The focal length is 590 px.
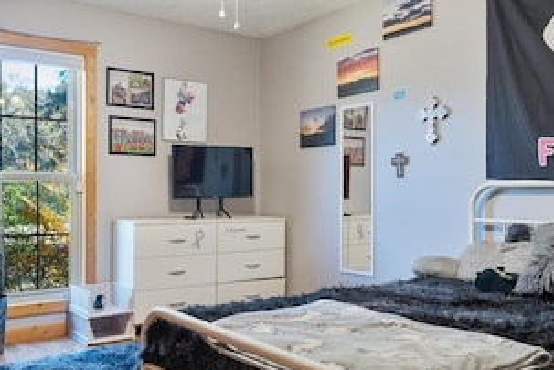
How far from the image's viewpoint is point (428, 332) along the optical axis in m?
1.71

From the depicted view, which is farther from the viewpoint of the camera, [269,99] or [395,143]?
[269,99]

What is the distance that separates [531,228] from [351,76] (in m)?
1.76

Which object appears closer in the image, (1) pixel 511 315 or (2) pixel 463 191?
(1) pixel 511 315

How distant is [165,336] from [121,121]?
2.83 metres

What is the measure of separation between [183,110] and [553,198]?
2.84 meters

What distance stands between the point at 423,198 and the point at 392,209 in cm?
27

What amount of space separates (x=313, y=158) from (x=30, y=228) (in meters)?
2.18

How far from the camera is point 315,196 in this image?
4591mm

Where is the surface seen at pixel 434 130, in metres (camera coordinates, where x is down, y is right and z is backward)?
(-0.33, 0.98, -3.71)

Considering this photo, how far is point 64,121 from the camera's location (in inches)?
172

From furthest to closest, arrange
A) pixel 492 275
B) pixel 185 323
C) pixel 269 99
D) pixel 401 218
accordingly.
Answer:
1. pixel 269 99
2. pixel 401 218
3. pixel 492 275
4. pixel 185 323

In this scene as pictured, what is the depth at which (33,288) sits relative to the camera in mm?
4209

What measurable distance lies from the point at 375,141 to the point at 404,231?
2.18ft

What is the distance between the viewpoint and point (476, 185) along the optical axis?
3.46 metres

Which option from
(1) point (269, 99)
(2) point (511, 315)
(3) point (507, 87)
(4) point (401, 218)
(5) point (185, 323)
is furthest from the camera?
(1) point (269, 99)

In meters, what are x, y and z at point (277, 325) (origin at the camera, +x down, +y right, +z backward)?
(0.44, 0.00, -1.80)

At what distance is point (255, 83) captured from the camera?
17.1ft

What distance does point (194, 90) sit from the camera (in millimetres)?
4835

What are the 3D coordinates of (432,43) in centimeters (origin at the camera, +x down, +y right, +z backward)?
(-89, 98, -376)

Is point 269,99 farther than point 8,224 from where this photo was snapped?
Yes

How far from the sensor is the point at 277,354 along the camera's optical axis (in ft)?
4.54

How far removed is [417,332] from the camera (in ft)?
5.61
